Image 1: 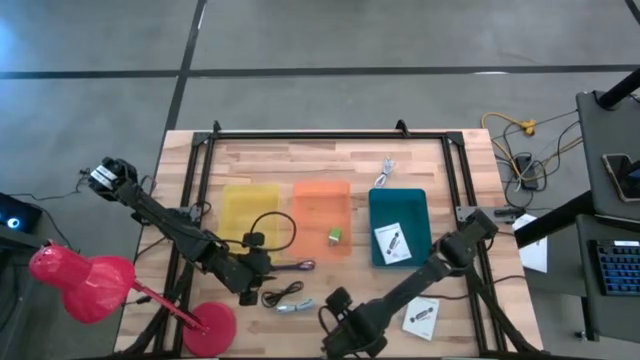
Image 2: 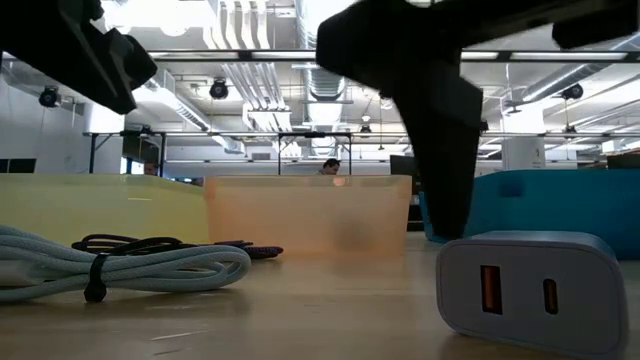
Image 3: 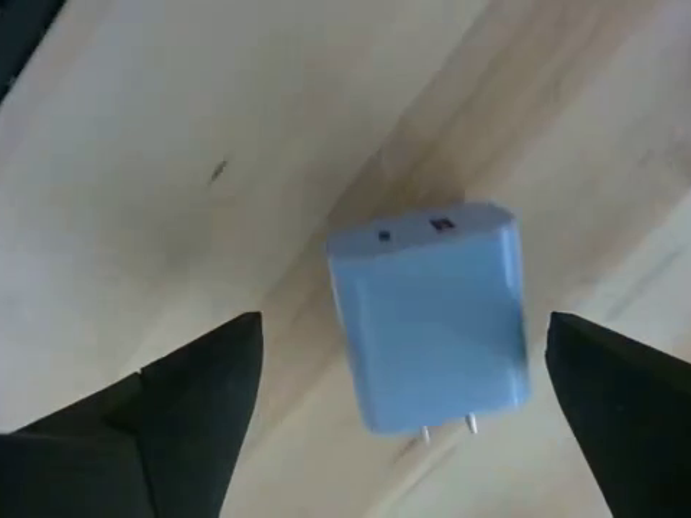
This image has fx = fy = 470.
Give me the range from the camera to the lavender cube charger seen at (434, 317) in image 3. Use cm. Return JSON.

{"estimate_cm": 10}

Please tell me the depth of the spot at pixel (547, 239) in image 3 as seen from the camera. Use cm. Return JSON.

{"estimate_cm": 13}

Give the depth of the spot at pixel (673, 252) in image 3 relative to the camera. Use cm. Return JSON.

{"estimate_cm": 13}

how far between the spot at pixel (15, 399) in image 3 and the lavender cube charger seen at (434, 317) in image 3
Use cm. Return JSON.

{"estimate_cm": 12}

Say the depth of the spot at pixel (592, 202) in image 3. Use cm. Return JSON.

{"estimate_cm": 12}

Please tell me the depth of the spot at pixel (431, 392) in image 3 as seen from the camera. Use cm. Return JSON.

{"estimate_cm": 11}

